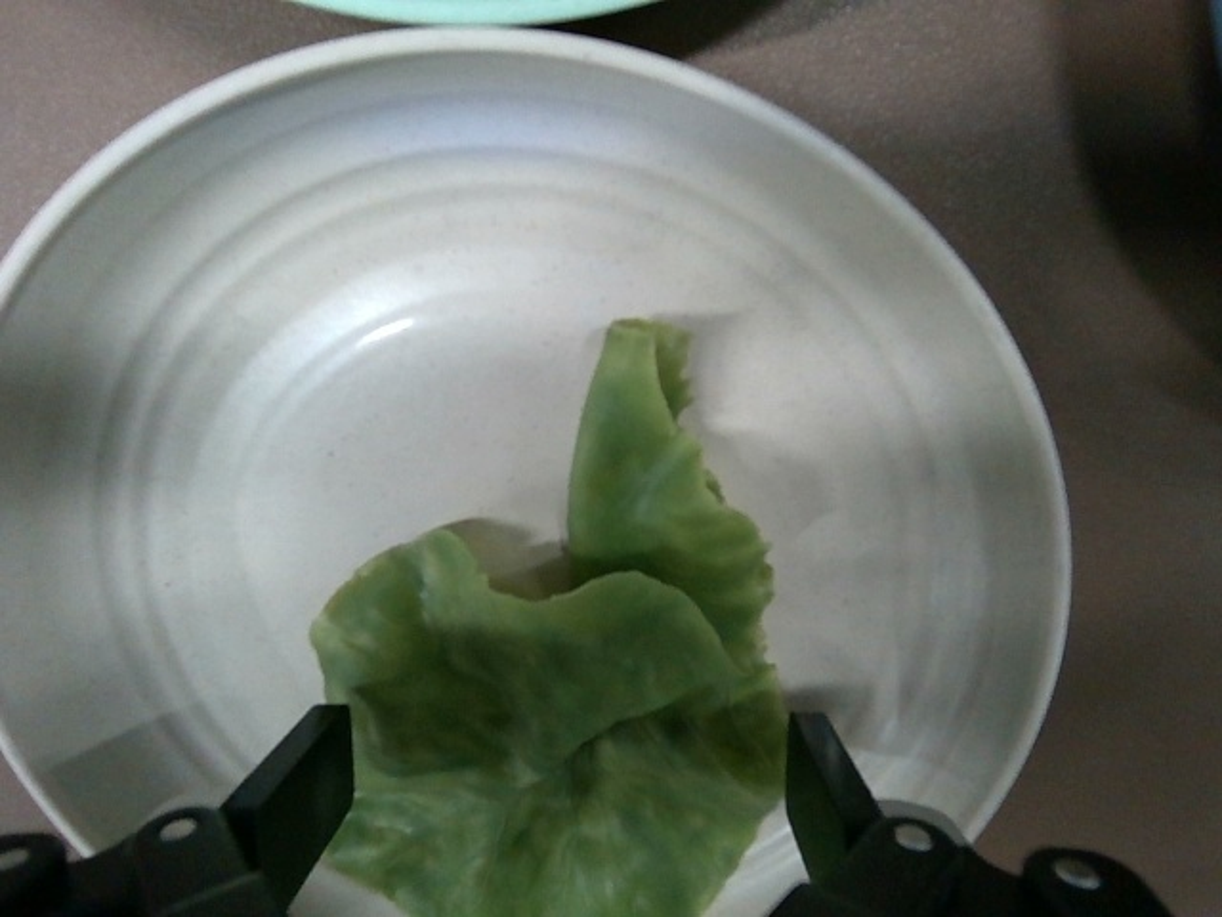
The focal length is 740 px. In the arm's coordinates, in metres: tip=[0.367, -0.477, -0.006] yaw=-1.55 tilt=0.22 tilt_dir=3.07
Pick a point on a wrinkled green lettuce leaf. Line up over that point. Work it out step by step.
Wrinkled green lettuce leaf: at (569, 753)
Where the gripper would land: (570, 746)
Gap right in the picture: about 0.001 m
Gap up in the picture: about 0.010 m
Picture right, in the arm's axes = (cos(yaw), sin(yaw)) = (cos(-1.55), sin(-1.55)) = (0.021, -1.000)
Picture up, in the arm's axes = (-sin(yaw), cos(yaw)) = (1.000, 0.021)
Move = gap right * picture right + gap up * picture up = 0.001 * (0.021, -1.000) + 0.010 * (1.000, 0.021) = (0.010, -0.001) m
New position = tip + move = (0.367, -0.477) + (0.010, -0.001) = (0.377, -0.478) m
Distance to move = sqrt(0.010^2 + (-0.001)^2) = 0.010 m
Already lined up (within 0.02 m)? 0.010 < 0.02, so yes
